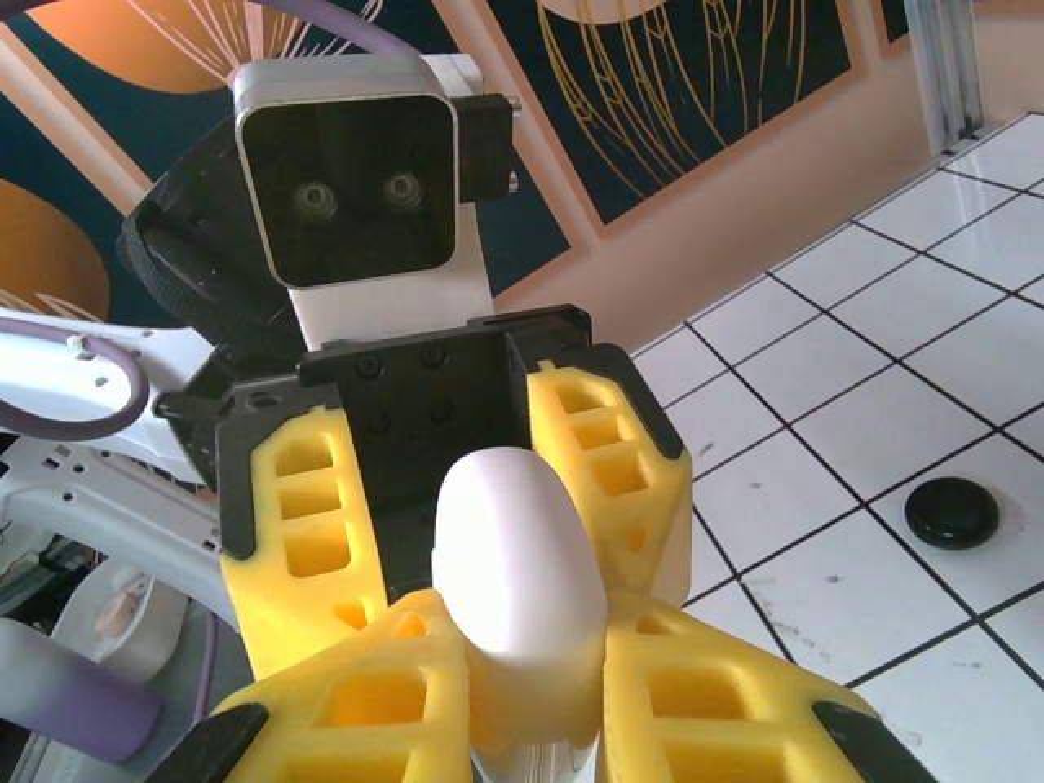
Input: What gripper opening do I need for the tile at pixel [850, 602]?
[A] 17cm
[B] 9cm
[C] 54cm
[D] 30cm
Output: [B] 9cm
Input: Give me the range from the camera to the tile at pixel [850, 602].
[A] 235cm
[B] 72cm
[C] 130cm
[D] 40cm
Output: [D] 40cm
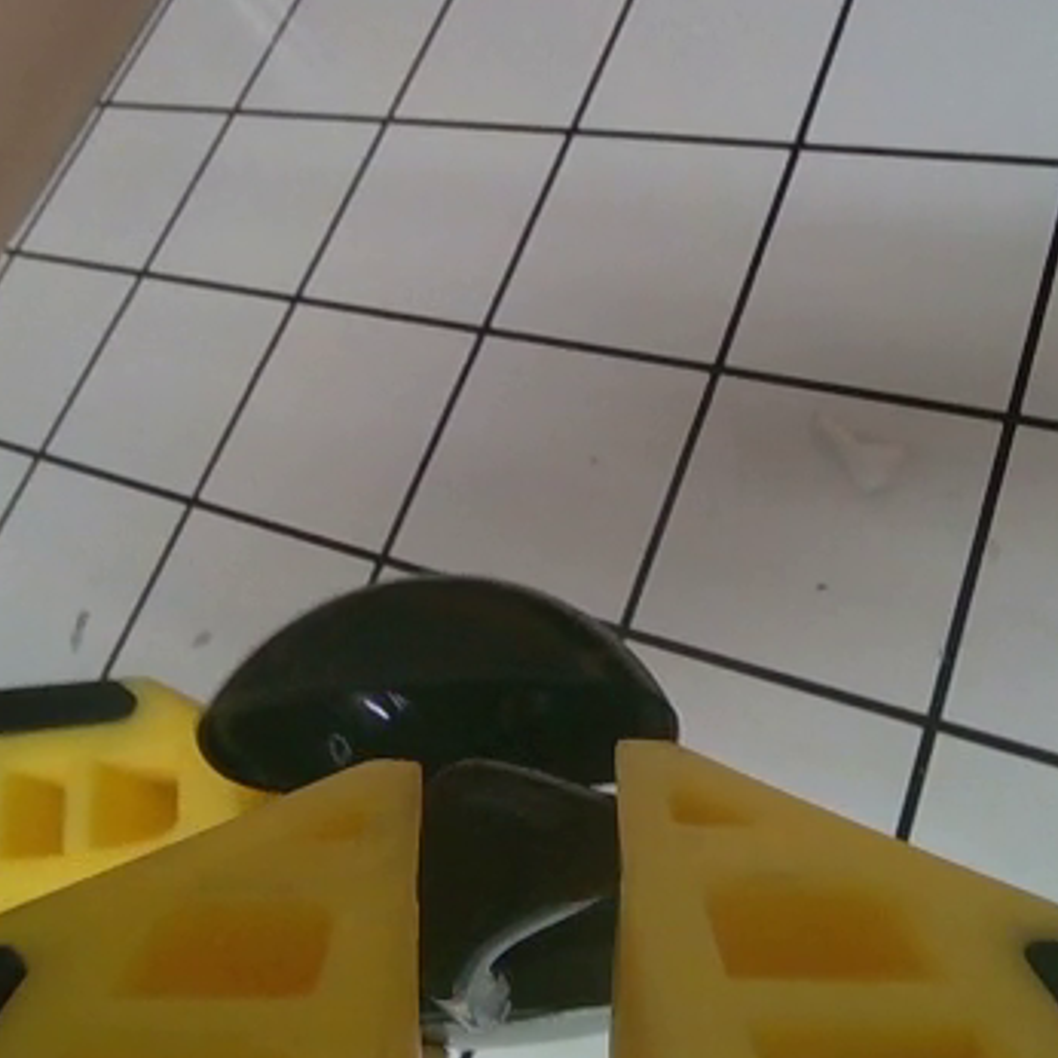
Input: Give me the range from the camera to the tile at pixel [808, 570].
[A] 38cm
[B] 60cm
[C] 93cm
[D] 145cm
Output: [A] 38cm
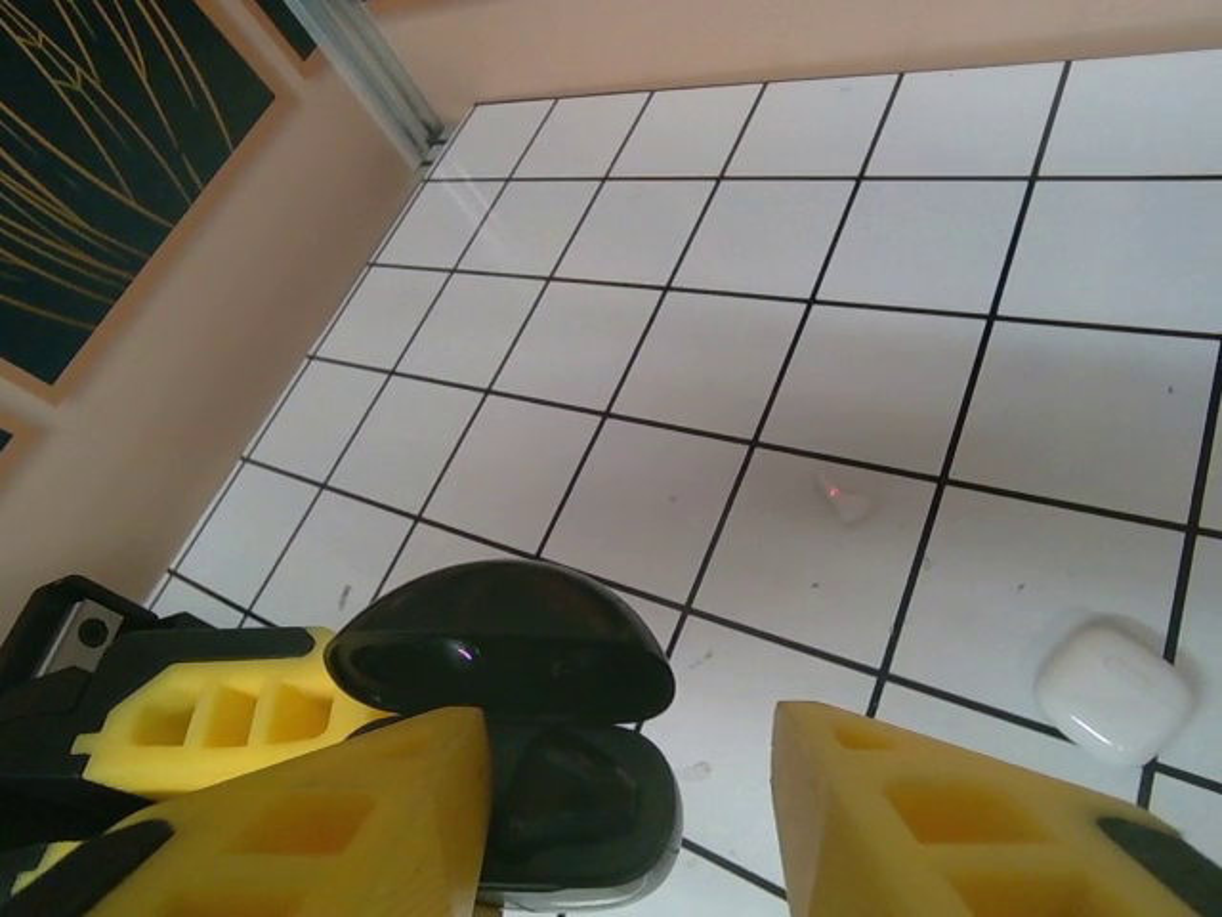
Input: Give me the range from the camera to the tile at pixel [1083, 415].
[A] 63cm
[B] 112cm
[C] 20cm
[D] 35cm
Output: [D] 35cm
